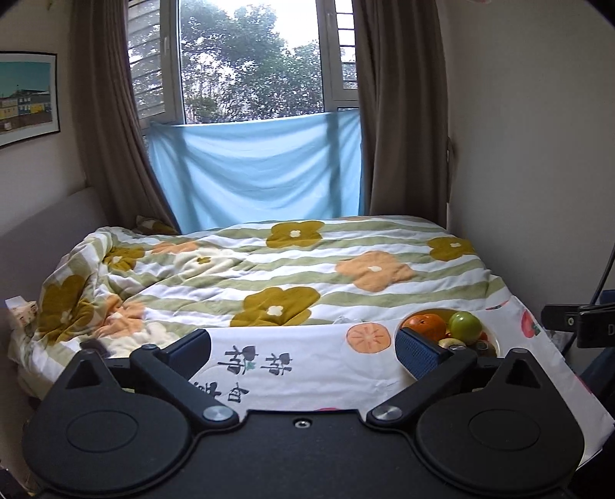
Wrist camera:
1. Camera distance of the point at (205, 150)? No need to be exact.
157cm
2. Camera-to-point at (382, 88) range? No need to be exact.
126cm
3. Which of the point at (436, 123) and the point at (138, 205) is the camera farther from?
the point at (138, 205)
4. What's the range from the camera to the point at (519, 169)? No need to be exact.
87cm
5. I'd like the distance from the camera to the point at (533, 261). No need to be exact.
86cm
